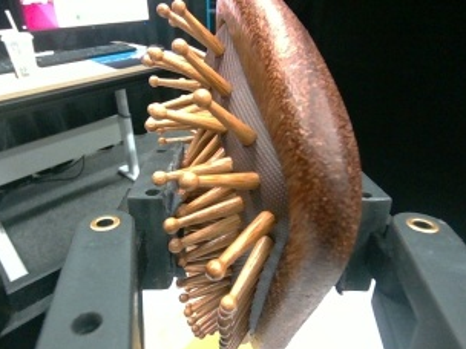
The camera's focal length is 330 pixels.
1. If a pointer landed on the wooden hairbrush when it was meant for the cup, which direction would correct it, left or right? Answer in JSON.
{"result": "left"}
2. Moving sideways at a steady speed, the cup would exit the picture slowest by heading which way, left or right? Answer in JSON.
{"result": "right"}
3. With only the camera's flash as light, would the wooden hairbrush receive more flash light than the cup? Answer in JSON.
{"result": "yes"}
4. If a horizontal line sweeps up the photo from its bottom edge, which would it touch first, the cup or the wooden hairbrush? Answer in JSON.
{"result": "the wooden hairbrush"}
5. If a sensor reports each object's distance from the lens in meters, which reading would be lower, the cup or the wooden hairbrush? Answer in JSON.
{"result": "the wooden hairbrush"}
